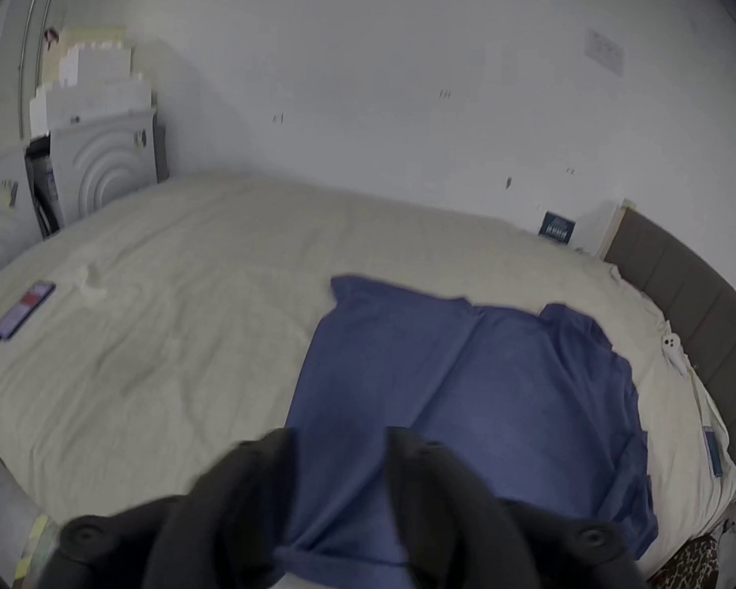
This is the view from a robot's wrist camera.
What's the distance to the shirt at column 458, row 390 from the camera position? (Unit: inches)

13.7 in.

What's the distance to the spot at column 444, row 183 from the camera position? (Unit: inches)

42.3 in.

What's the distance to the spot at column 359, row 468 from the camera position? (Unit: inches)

9.5 in.

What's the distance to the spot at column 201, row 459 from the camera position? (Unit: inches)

8.3 in.

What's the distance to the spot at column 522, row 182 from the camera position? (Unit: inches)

40.4 in.

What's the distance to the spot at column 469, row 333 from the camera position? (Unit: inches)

17.2 in.

